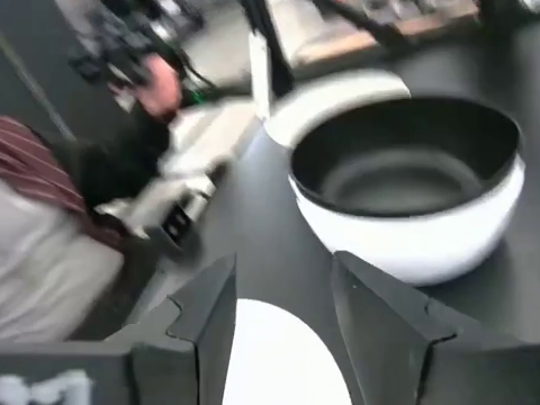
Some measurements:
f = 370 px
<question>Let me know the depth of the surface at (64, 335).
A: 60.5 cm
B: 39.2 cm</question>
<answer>A</answer>
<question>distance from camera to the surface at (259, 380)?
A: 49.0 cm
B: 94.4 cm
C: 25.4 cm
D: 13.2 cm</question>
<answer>C</answer>
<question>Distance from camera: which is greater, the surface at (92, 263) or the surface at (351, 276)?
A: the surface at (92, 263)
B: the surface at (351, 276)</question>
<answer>A</answer>
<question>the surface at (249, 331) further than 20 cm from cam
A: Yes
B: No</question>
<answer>A</answer>
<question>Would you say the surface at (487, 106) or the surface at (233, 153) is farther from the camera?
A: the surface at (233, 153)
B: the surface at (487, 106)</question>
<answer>A</answer>
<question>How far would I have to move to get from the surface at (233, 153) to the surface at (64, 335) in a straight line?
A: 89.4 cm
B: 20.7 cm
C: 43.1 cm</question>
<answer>C</answer>
